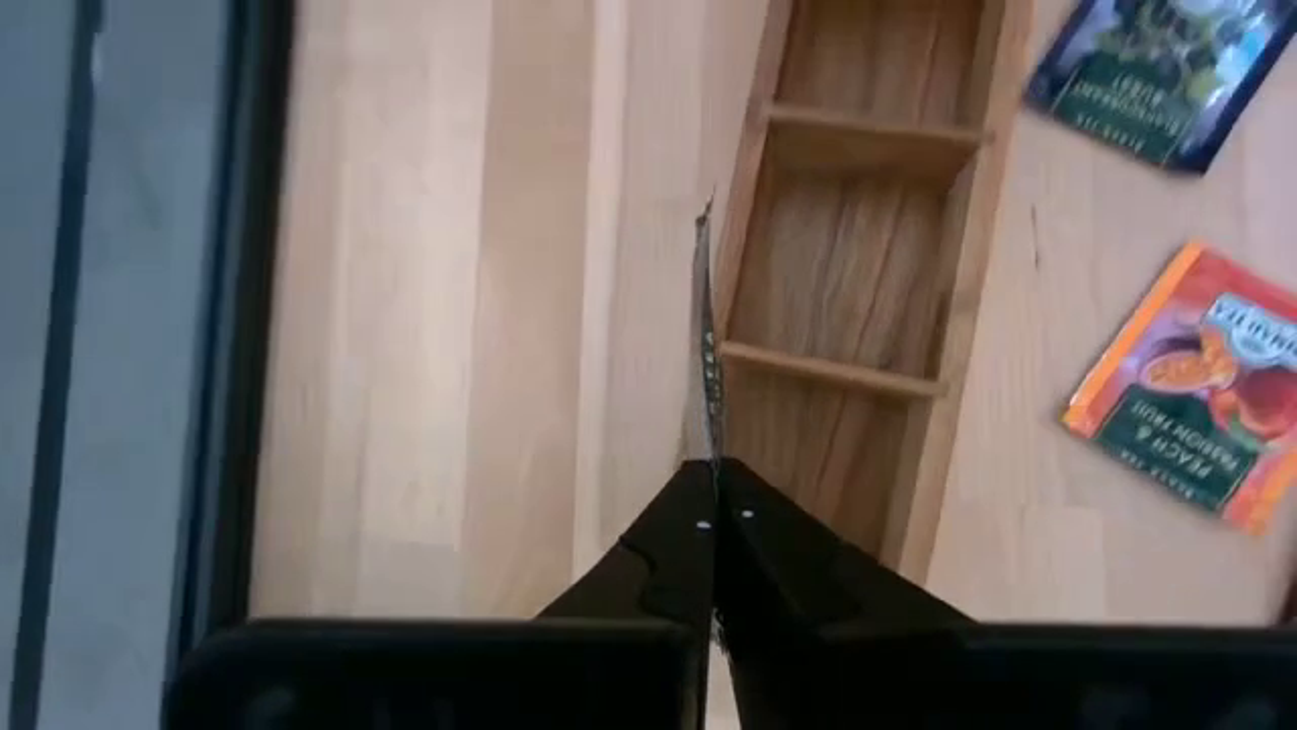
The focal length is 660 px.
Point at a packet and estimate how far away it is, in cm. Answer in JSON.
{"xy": [1182, 404], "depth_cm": 21.5}
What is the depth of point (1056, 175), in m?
0.234
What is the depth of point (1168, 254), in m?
0.225
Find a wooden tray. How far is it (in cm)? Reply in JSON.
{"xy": [888, 74], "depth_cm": 24.4}
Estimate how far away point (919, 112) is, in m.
0.241
